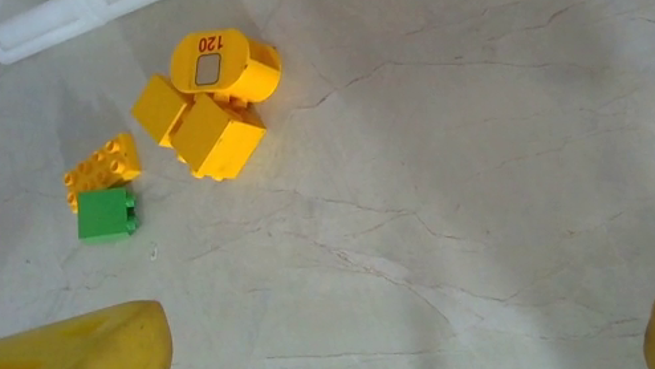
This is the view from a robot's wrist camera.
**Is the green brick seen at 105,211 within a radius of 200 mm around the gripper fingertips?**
no

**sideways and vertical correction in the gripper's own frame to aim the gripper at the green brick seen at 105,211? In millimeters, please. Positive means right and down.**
-199, 129

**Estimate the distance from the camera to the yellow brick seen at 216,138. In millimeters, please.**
299

